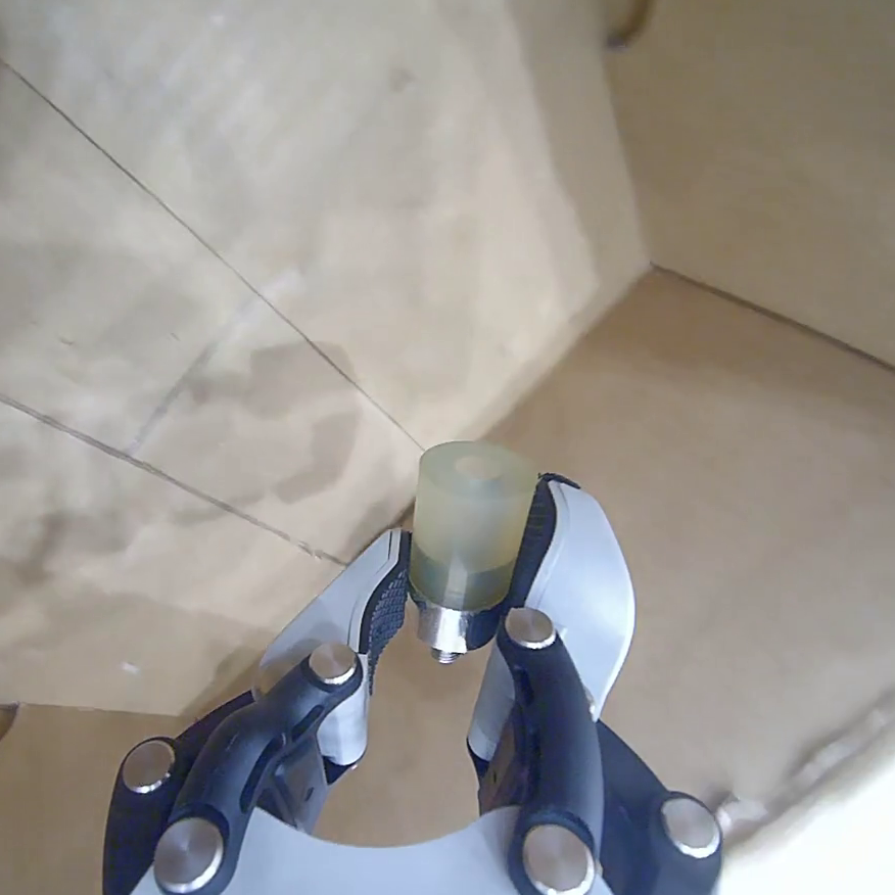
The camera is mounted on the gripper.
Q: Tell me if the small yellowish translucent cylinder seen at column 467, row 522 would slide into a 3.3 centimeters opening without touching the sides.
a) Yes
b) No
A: a)
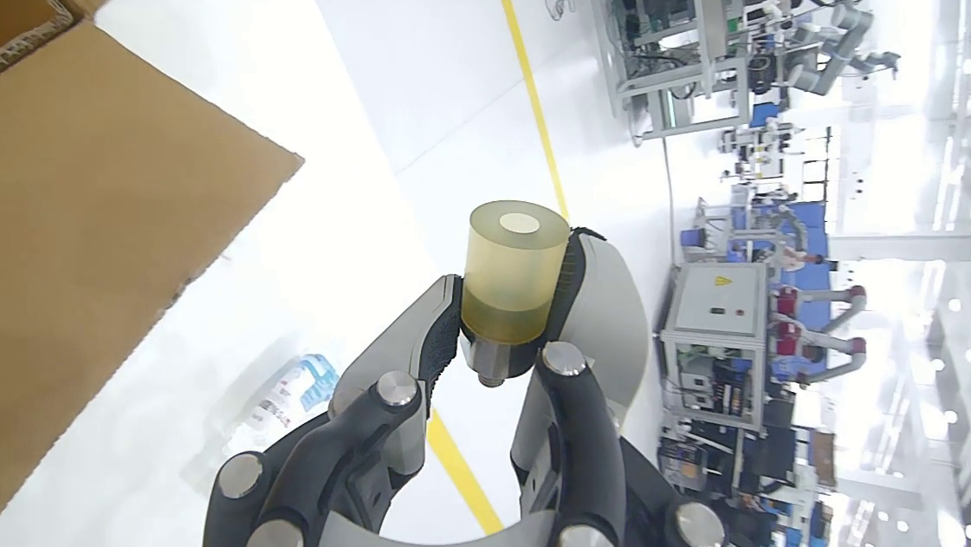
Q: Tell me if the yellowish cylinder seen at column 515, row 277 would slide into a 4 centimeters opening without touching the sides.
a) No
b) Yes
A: b)
